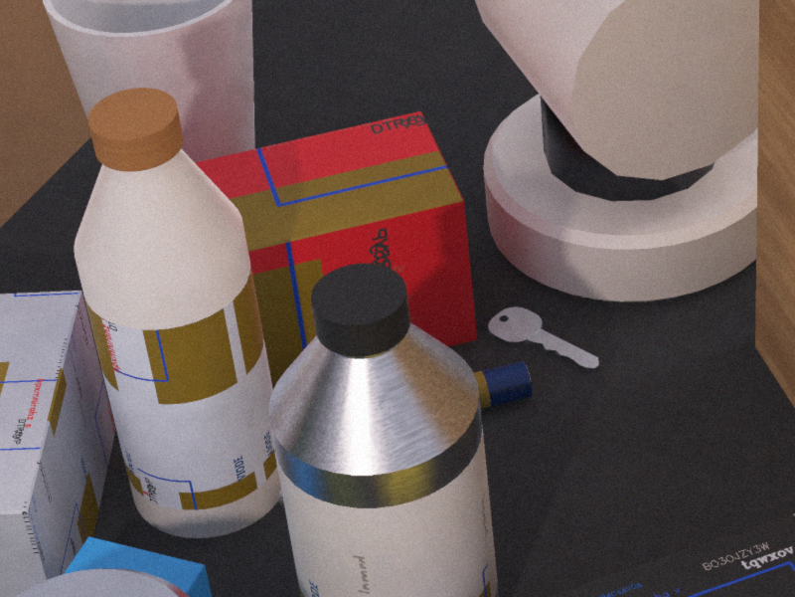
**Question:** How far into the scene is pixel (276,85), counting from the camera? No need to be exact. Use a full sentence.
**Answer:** Judging by eye, pixel (276,85) is 104 cm from the camera.

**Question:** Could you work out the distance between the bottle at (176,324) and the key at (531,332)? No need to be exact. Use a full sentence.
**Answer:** The actual distance between the bottle at (176,324) and the key at (531,332) is close to 19 cm.

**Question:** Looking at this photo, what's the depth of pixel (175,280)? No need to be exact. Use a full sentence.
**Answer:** From where the picture was taken, pixel (175,280) is about 74 cm away.

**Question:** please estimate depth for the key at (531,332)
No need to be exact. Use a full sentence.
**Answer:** In this image, the depth of the key at (531,332) is roughly 88 cm.

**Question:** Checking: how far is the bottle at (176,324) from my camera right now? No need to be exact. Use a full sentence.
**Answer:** The distance between the lens and the bottle at (176,324) is 75 cm.

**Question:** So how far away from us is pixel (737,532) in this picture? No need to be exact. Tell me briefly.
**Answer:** Looking through the camera, pixel (737,532) is about 74 cm away.

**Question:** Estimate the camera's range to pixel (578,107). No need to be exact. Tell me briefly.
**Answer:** The image puts pixel (578,107) at a depth of 83 cm.

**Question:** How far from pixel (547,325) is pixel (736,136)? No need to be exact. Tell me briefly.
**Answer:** Pixel (736,136) and pixel (547,325) are 11 cm apart.

